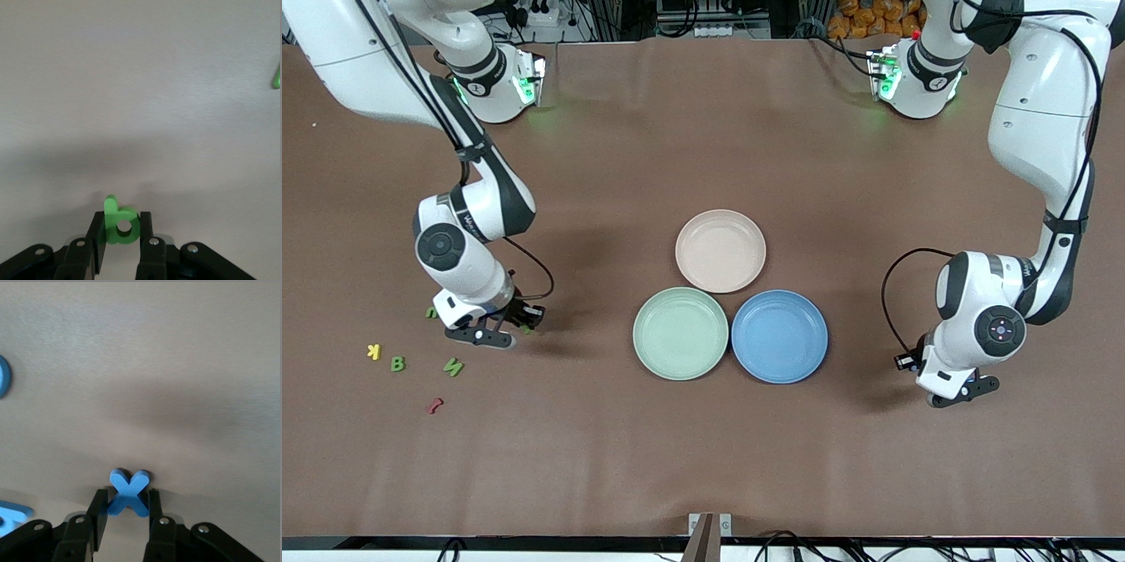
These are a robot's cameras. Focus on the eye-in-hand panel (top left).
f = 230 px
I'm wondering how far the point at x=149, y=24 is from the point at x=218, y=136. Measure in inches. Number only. 4.3
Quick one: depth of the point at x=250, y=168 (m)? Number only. 0.190
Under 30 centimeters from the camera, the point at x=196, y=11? yep
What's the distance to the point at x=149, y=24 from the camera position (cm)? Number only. 18.3
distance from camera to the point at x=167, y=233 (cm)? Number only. 19.2
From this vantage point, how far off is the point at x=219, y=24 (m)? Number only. 0.184
